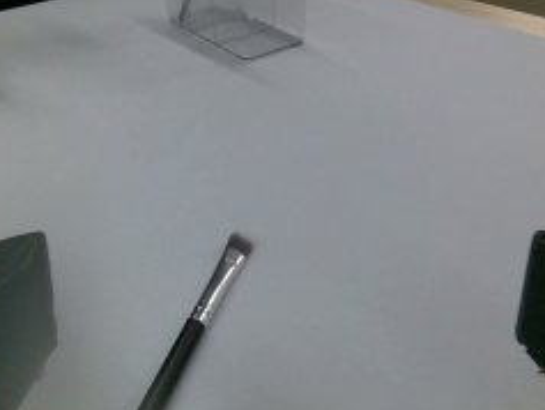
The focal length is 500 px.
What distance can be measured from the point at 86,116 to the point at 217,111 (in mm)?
85

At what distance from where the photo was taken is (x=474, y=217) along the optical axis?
0.760 ft

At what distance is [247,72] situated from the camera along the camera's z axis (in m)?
0.359

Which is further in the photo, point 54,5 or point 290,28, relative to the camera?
point 54,5

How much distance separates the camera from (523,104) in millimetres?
311

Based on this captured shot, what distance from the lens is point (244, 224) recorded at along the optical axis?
9.09 inches

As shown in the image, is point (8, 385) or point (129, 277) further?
point (129, 277)

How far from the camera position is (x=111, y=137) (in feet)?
0.971

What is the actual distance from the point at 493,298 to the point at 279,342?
0.083 meters

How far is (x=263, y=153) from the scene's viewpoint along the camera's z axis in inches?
10.90

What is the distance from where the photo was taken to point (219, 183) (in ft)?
0.840

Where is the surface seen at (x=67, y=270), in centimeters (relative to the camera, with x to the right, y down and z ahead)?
(-8.8, 2.8, 20.9)

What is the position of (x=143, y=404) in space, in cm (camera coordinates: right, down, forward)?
(-4.2, 6.5, 15.9)

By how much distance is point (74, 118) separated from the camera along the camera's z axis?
31.4 centimetres

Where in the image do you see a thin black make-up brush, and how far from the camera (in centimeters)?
[178,358], 17.2 centimeters

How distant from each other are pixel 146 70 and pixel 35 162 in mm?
127

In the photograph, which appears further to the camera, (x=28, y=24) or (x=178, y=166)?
(x=28, y=24)

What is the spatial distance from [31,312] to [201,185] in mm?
187
